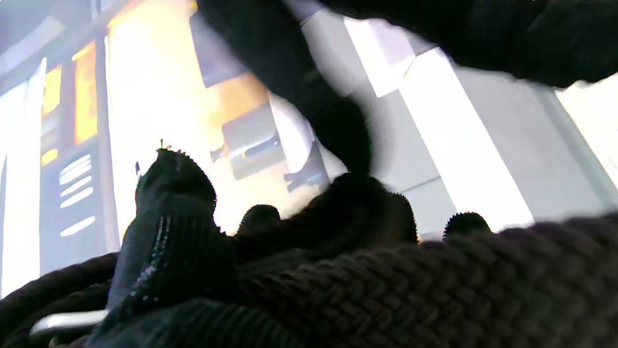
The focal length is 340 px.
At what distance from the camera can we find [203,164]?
0.540 meters

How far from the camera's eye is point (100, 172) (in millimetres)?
630

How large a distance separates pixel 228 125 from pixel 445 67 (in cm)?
32.6

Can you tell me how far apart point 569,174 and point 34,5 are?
121.0cm

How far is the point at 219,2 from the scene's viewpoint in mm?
90

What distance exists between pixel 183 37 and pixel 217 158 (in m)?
0.260

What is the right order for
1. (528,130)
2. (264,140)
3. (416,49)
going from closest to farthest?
(528,130)
(416,49)
(264,140)

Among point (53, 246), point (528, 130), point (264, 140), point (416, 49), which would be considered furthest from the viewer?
point (53, 246)

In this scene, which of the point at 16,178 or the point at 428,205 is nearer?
the point at 428,205

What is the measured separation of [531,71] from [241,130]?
0.473 m

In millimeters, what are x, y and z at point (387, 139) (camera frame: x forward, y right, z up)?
(446, 103, 45)

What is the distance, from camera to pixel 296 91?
0.090 metres

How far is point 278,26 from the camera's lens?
8.9 cm

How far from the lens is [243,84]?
0.555 meters

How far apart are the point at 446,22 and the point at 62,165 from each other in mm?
777

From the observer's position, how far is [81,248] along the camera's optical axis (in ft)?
1.955

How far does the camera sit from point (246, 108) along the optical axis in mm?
540

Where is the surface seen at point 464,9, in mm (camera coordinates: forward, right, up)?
(99, 45, 48)

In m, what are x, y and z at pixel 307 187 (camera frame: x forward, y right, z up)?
(0.469, -0.002, -0.019)

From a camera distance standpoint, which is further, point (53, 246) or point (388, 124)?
point (53, 246)

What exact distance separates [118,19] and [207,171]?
17.81 inches

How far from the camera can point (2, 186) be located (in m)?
0.746

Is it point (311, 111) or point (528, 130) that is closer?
point (311, 111)
